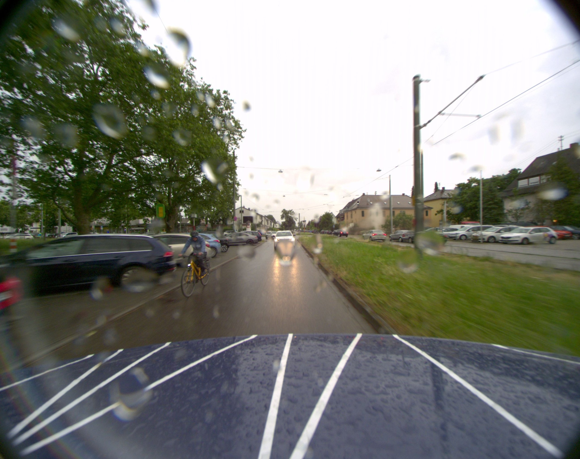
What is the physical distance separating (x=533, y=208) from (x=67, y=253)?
4726 centimetres

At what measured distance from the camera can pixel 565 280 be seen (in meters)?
5.71

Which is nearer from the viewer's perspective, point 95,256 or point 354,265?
point 95,256

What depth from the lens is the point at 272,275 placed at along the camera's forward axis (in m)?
7.76

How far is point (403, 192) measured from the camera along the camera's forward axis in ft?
192

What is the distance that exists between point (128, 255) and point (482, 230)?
88.2ft

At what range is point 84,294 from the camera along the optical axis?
545 cm

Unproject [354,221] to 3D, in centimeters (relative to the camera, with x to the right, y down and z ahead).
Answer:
(1706, -283, 5463)

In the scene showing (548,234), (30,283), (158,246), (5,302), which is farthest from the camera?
(548,234)

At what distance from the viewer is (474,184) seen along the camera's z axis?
41101 millimetres

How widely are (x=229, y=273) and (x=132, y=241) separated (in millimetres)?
3604

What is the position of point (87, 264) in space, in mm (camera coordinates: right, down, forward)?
(-5047, 818, 5047)

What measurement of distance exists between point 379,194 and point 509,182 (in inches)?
983

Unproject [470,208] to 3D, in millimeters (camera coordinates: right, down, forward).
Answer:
(34452, -4356, 39077)

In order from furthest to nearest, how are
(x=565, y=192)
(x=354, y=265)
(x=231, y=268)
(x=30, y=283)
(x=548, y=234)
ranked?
(x=565, y=192)
(x=548, y=234)
(x=231, y=268)
(x=354, y=265)
(x=30, y=283)

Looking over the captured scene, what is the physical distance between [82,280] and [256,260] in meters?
7.28

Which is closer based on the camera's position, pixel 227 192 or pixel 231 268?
pixel 231 268

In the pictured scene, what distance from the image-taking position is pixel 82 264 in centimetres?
502

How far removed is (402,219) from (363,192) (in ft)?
41.2

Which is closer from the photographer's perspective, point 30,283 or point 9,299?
point 9,299

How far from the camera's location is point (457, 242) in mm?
20763

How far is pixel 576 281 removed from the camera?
18.8ft

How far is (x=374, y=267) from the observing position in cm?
680
